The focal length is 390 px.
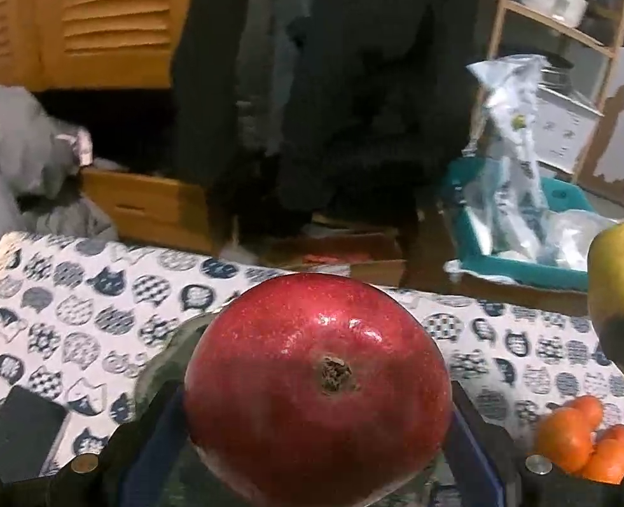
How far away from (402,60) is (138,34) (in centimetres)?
45.4

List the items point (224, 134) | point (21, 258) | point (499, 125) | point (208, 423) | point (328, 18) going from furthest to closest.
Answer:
point (224, 134) → point (499, 125) → point (328, 18) → point (21, 258) → point (208, 423)

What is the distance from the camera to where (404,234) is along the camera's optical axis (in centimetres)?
83.7

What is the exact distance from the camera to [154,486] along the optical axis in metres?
0.074

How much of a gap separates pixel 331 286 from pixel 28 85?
90.0 centimetres

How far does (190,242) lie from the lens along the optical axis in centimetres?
87.8

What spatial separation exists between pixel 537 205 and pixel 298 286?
616 mm

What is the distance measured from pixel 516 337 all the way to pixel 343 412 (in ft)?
1.301

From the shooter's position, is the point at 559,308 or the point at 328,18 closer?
the point at 328,18

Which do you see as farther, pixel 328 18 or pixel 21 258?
pixel 328 18

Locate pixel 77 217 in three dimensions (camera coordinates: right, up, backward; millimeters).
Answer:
(-517, 88, -752)

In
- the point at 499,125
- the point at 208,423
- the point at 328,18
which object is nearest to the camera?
the point at 208,423

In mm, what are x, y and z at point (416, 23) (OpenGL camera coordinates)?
(146, 328, -470)

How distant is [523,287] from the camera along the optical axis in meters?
0.558

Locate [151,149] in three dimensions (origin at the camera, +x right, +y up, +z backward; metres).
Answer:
(-0.380, 0.253, -0.854)

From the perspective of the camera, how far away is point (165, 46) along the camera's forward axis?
22.86 inches

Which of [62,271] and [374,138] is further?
[374,138]

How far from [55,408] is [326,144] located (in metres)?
0.474

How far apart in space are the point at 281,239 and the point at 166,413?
0.767 meters

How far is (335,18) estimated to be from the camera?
437 mm

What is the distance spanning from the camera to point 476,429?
83 millimetres

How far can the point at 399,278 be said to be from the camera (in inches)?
31.42

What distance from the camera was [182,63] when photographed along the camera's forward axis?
53.2 centimetres
